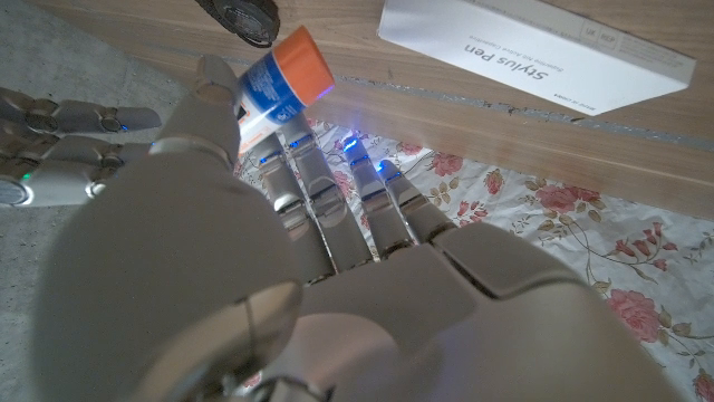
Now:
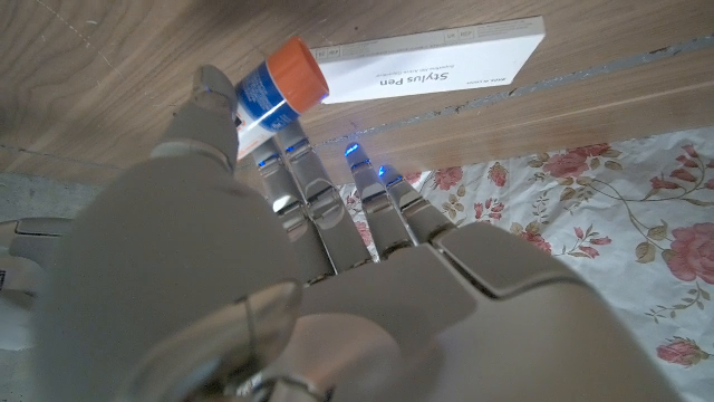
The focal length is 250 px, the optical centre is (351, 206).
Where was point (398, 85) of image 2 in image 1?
[483, 60]
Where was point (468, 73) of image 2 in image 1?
[567, 85]
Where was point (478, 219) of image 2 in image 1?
[459, 216]
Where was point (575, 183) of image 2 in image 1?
[557, 219]
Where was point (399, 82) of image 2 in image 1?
[488, 57]
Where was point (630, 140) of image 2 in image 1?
[618, 199]
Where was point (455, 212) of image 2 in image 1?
[440, 202]
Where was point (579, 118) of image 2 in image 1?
[601, 167]
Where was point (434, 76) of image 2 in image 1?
[530, 70]
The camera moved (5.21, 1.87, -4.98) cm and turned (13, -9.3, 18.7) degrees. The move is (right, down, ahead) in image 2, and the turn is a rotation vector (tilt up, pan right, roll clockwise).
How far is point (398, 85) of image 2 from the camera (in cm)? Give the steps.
In image 1: (483, 60)
Lens distortion: small, but non-square pixels can throw off triangulation
Estimated depth ≈ 24.1 cm
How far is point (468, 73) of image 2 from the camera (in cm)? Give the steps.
In image 1: (567, 85)
Lens distortion: small, but non-square pixels can throw off triangulation
Estimated depth ≈ 22.5 cm
